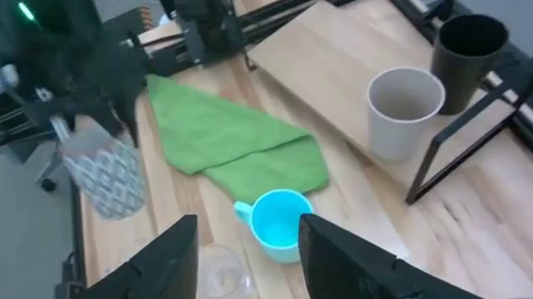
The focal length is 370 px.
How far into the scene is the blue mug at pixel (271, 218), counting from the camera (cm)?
54.2 cm.

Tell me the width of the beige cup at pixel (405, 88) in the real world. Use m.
0.083 m.

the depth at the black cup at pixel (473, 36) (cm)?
48.2 cm.

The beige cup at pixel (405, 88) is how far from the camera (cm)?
48.2 cm.

